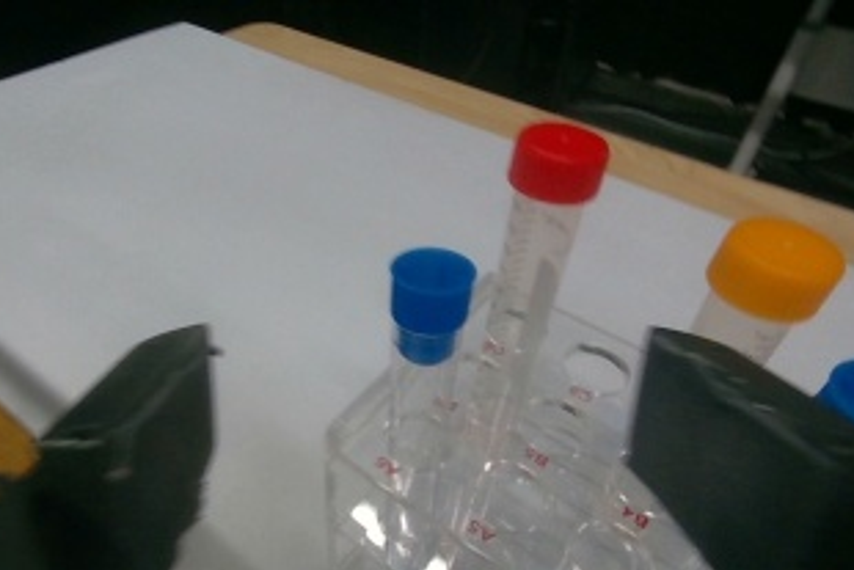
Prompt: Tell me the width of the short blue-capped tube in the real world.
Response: roughly 0.6 inches

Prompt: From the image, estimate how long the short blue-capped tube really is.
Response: roughly 0.9 inches

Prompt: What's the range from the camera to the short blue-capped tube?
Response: roughly 4.4 inches

